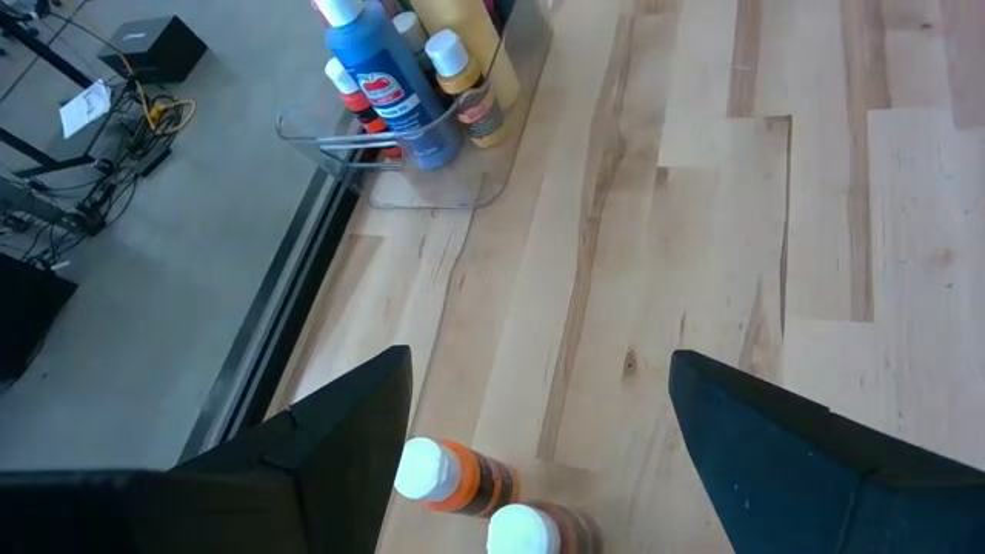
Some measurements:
| fingertips to the big blue bottle seen at [363, 40] along approach axis | 11 inches |
| TCP centering move for the big blue bottle seen at [363, 40] | 4 inches left, 4 inches up |
| the orange bottle seen at [450, 477] axial distance ahead of gripper | 3 inches |
| the orange bottle seen at [450, 477] vertical misalignment, end effector frame | 4 inches down |
| required lateral move for the orange bottle seen at [450, 477] | left |
